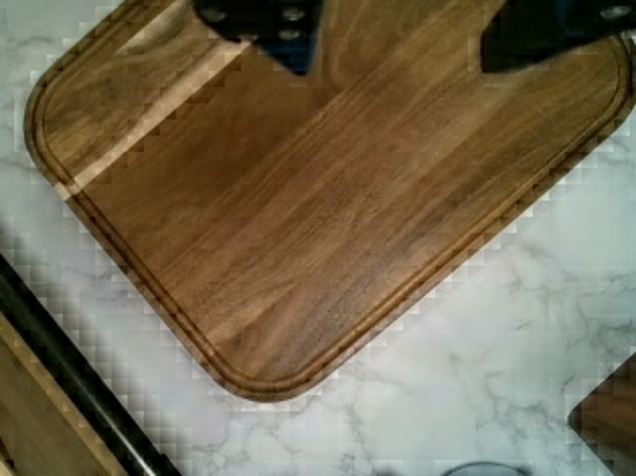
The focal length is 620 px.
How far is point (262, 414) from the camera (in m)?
0.457
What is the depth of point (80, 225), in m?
0.480
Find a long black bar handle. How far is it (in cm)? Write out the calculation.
Pixel: (19, 302)
Edge pixels: (18, 331), (45, 310)
Size in pixels = √((45 - 18)² + (331 - 310)²) = 34 px
Real size ≈ 2.0 cm
Depth = focal length × real size / size in pixels = 620 × 2.0 / 34 = 36.5 cm
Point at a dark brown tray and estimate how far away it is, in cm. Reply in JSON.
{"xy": [323, 211], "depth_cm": 45.3}
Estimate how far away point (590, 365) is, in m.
0.443
